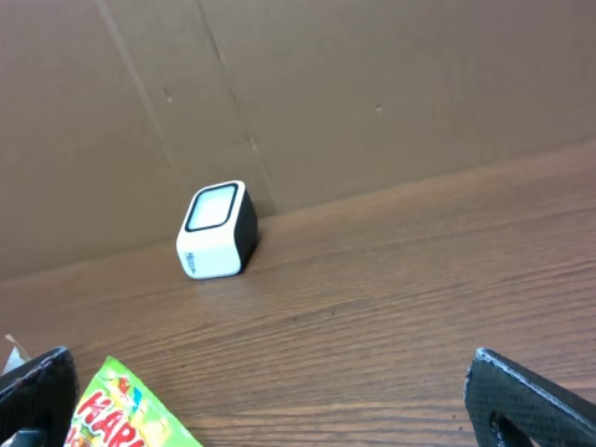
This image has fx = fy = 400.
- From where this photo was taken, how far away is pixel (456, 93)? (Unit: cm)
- 54.9 cm.
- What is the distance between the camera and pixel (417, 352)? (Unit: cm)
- 32.8 cm.
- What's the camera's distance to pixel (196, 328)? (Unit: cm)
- 45.0 cm.
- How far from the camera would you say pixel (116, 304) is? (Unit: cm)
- 56.0 cm.
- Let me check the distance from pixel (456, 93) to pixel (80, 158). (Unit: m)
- 0.607 m.
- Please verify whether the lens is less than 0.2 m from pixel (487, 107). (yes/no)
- No.
